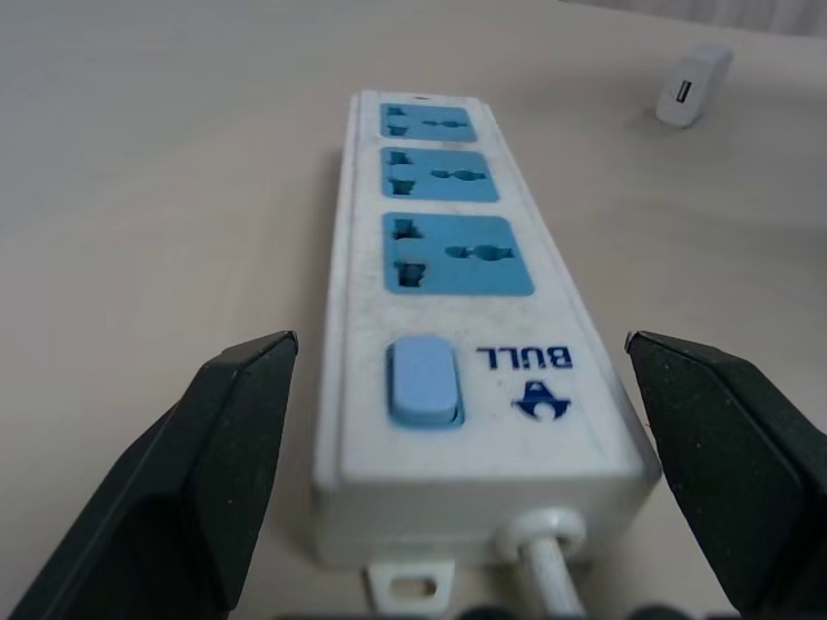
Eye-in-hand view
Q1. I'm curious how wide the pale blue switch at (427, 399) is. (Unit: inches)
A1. approximately 0.5 inches

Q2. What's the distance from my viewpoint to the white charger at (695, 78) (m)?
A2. approximately 0.268 metres

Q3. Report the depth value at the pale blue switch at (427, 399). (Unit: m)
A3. approximately 0.084 metres

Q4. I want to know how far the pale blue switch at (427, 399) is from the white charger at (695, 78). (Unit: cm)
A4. approximately 27.4 centimetres

